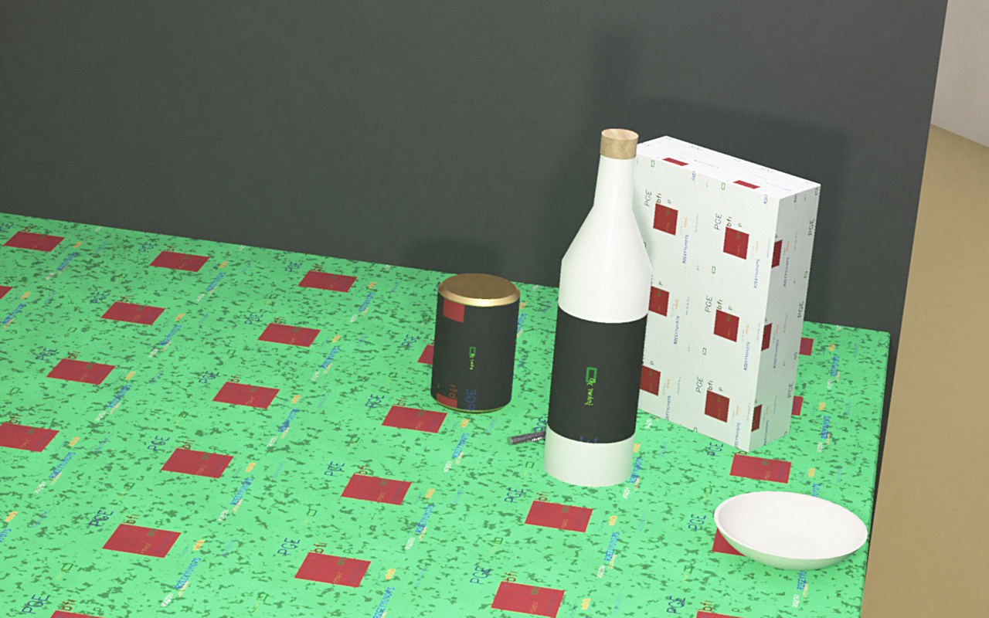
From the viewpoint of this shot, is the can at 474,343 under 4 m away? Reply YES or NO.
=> YES
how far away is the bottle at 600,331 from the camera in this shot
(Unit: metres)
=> 2.15 m
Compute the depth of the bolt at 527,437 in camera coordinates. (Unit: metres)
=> 2.26 m
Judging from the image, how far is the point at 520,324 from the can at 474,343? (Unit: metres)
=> 0.25 m
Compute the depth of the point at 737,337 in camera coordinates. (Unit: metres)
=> 2.27 m
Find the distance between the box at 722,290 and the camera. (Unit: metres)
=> 2.27 m
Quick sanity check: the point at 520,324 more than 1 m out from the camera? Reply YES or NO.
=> YES
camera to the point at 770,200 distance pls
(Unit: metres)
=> 2.21 m
